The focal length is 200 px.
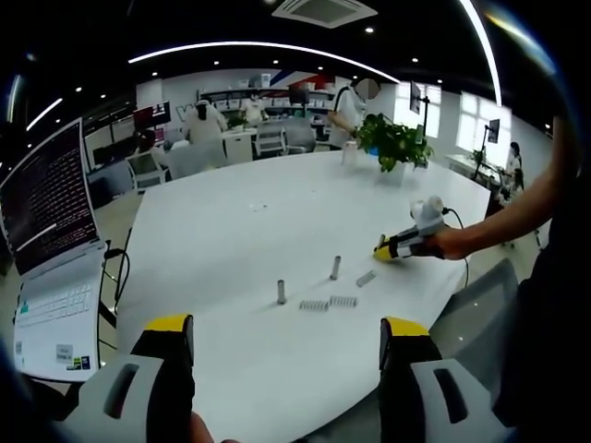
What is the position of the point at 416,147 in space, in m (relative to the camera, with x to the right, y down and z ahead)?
(0.565, -0.372, 0.686)

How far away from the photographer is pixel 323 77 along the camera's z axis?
16.238 ft

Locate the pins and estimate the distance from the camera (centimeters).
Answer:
[282, 292], 32.1 centimeters

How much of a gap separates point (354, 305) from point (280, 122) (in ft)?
10.330

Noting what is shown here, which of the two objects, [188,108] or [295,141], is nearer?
[295,141]

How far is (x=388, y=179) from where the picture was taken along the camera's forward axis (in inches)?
33.99

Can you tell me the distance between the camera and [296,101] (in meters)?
3.670

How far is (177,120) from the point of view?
4127 millimetres

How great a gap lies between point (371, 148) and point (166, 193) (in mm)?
1015

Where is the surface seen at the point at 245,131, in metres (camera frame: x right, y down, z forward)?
(-0.779, -1.690, 2.989)

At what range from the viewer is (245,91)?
4.482 meters

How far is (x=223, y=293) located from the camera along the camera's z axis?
0.358 meters

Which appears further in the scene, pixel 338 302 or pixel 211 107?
pixel 211 107

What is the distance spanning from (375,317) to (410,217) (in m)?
0.440

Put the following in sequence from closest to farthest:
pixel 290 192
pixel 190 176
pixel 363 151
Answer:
pixel 290 192 < pixel 190 176 < pixel 363 151

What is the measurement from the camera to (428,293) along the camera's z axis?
1.087 ft

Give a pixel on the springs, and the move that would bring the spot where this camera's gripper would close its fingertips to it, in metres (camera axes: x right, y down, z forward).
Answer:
(314,305), offset (0.040, 0.078, 0.221)

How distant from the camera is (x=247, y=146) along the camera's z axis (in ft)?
9.089

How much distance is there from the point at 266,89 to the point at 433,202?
19.956 feet
